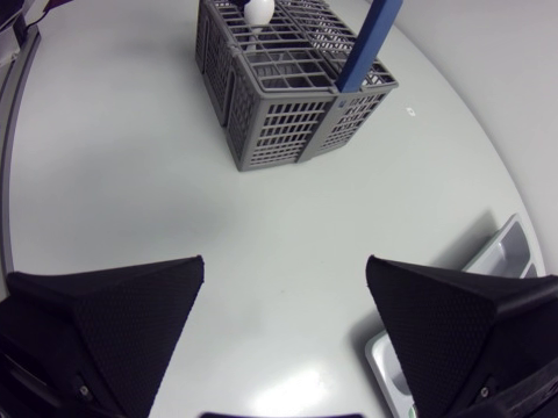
> Checking: how far is the basket at x=288, y=76 from my camera right now (mm)?
175 mm.
> Is it point x=327, y=339 or point x=199, y=122 that's closer to the camera?
Point x=327, y=339.
> Point x=301, y=402 is how far from the camera (mm)?
200 mm.
> Which is farther away in this picture, point x=496, y=149 or point x=399, y=121?
Point x=496, y=149.
> From this vantage point, how far off is point x=479, y=14 (mm)?
350 mm.
> Estimate depth: point x=463, y=175. Report lengths in mm.
378 mm.
> What is the Euclidean distance between point x=399, y=121 and point x=496, y=149 (mm)?
357 mm.
